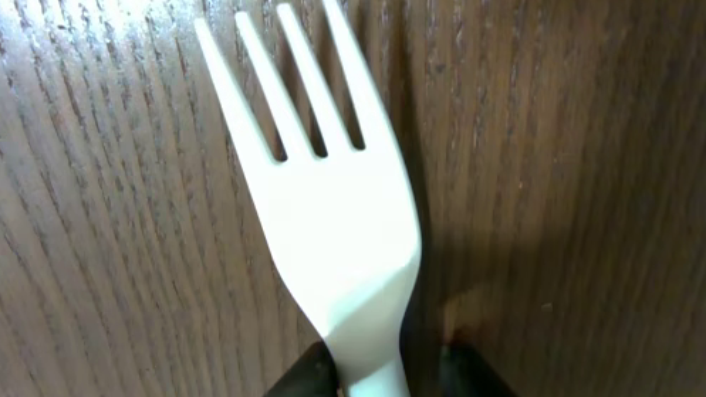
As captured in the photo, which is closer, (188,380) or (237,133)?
(237,133)

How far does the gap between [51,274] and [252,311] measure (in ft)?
0.128

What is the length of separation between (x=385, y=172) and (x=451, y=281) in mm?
26

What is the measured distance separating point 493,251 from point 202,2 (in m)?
0.062

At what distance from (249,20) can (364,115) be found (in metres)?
0.021

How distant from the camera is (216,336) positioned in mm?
97

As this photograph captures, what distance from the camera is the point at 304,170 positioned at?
7.6cm

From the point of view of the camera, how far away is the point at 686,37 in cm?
6.3

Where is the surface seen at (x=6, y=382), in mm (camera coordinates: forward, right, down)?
(109, -78, 42)

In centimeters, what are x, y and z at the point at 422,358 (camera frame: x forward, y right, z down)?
(9.5, 1.5, 3.3)

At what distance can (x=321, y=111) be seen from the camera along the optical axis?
7.2 centimetres

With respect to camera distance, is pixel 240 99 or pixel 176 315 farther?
pixel 176 315

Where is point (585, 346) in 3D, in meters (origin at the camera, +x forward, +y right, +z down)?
(0.090, 0.048, 0.030)

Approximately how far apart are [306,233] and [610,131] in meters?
0.053

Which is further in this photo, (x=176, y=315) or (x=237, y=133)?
(x=176, y=315)

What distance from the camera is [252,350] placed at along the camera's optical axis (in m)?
0.098

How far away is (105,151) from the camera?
80 millimetres

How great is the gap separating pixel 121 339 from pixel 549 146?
0.093m

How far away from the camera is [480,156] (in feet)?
0.245

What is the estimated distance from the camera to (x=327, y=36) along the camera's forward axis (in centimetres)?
6.8

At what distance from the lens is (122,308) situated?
0.095 meters
